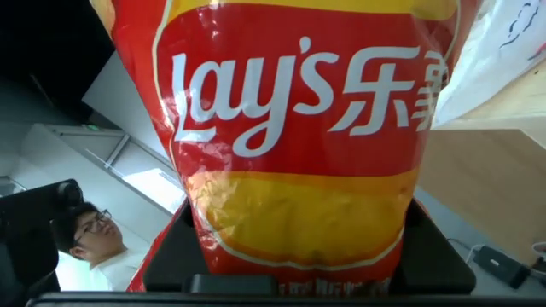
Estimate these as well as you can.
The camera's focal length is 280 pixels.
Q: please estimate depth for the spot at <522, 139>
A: Roughly 99.5 cm
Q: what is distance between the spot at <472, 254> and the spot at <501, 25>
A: Roughly 144.9 cm
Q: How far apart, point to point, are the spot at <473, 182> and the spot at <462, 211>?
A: Roughly 11.9 cm
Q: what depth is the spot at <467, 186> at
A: Roughly 104.2 cm
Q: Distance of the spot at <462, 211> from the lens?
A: Roughly 105.1 cm
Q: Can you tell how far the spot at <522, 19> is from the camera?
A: Roughly 25.7 cm
